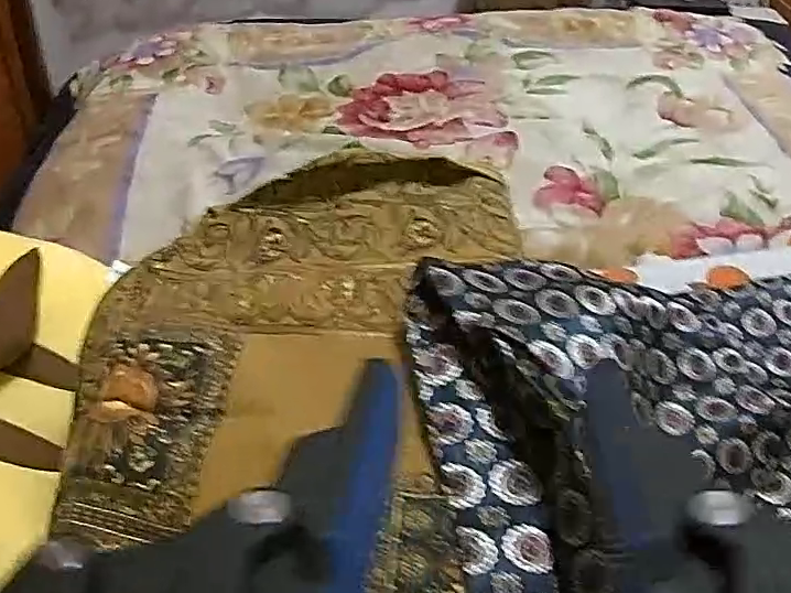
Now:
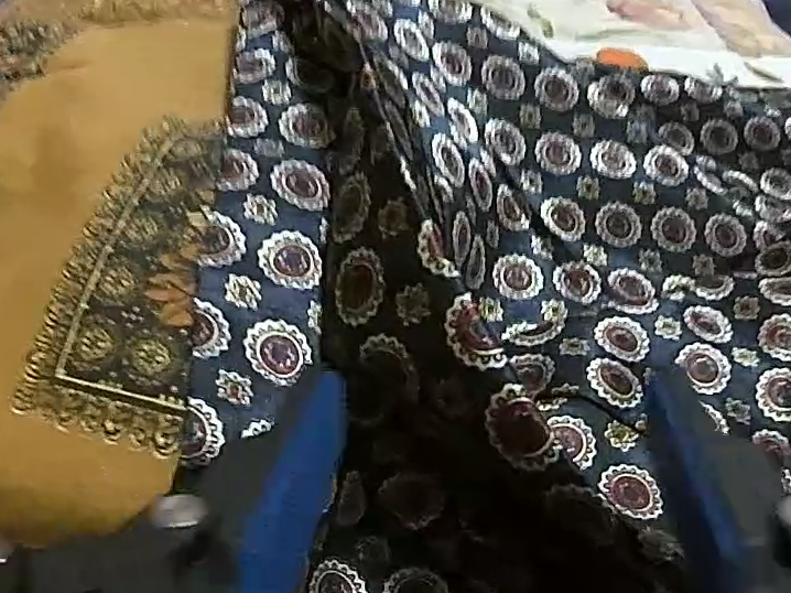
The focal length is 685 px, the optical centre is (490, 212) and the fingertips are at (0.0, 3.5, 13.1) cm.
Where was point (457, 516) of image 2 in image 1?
out of view
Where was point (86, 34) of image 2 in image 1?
[247, 350]
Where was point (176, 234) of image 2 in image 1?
out of view
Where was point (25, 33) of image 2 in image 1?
[182, 350]
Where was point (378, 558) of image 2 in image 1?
out of view
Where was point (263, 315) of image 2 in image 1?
out of view
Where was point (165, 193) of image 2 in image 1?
[416, 574]
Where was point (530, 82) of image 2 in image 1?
[676, 356]
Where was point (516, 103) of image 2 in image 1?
[672, 386]
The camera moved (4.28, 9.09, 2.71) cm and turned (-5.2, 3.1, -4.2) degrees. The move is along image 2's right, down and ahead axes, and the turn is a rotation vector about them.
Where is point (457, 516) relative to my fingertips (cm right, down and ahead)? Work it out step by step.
In image 1: out of view, so can't triangulate
Depth by eye ≈ 15.1 cm
Right of the camera ≈ -0.8 cm
Down from the camera ≈ 7.2 cm
From the fingertips = (right, down, depth) - fingertips = (-0.8, 7.2, 15.1) - (0.0, 3.5, 13.1) = (-0.8, 3.7, 2.0) cm
Would closing now pinch that exact spot? no
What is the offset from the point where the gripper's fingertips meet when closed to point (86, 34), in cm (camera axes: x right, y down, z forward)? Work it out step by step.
In image 1: (247, 350)
Lens distortion: too large to triangulate
Depth by eye ≈ 21.6 cm
Right of the camera ≈ -15.0 cm
Down from the camera ≈ -6.6 cm
From the fingertips = (right, down, depth) - fingertips = (-15.0, -6.6, 21.6) - (0.0, 3.5, 13.1) = (-15.0, -10.1, 8.5) cm
Would closing now pinch that exact spot? no
